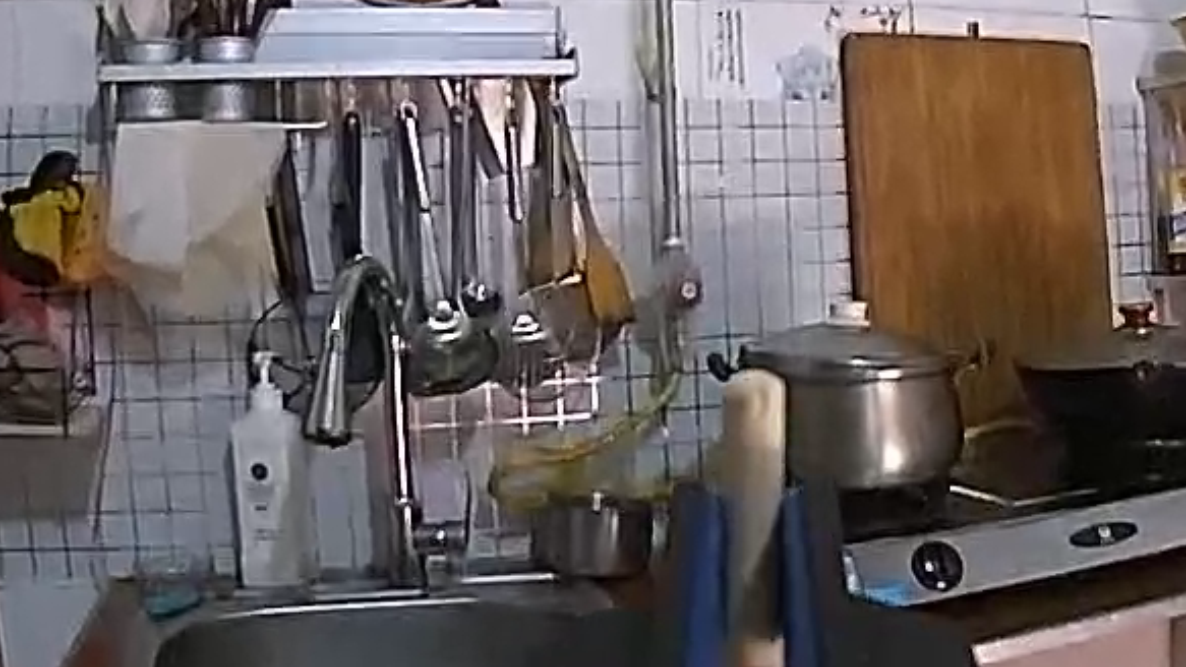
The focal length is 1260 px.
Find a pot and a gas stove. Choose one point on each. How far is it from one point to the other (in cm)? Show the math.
Pot: pixel (867, 397), depth ≈ 131.6 cm
Gas stove: pixel (1026, 517), depth ≈ 128.5 cm
Gap across the image ≈ 21.4 cm
Depth gap = 131.6 - 128.5 = 3.1 cm
Straight-line distance = √(gap across the image² + depth gap²) = √(21.4² + 3.1²) = 21.6 cm
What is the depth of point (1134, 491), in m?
1.36
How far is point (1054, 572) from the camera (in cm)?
124.5
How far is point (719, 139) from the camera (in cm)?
169.9
